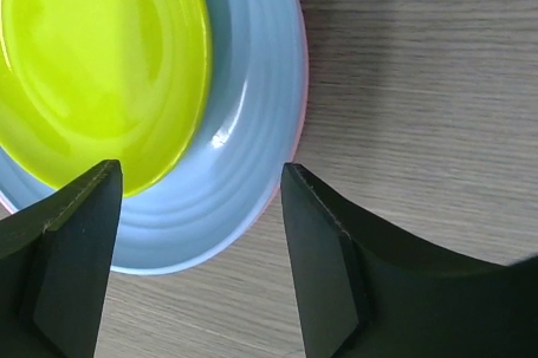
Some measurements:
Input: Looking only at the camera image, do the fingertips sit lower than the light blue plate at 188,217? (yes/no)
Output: no
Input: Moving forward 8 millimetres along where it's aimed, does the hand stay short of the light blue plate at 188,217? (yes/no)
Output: yes
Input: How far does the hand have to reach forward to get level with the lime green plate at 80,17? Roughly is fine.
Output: 86 millimetres
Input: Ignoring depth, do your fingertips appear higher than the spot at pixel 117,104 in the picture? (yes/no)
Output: no
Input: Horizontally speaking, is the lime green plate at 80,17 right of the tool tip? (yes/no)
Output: no
